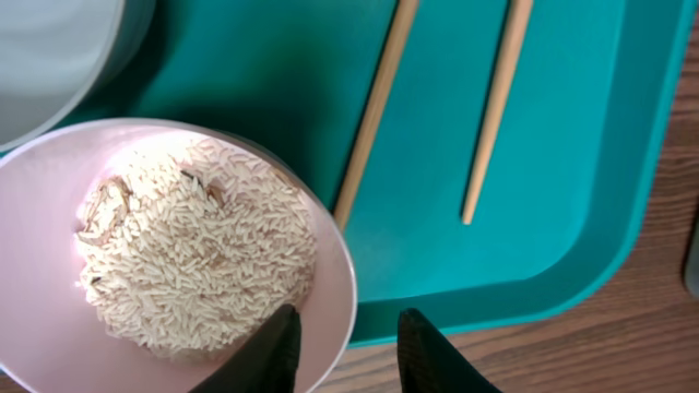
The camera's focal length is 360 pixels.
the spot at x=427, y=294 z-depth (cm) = 17.9
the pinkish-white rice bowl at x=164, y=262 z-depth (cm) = 14.3
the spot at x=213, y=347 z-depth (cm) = 15.0
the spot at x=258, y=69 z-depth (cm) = 13.3
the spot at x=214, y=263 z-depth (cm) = 14.4
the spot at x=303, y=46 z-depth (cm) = 13.2
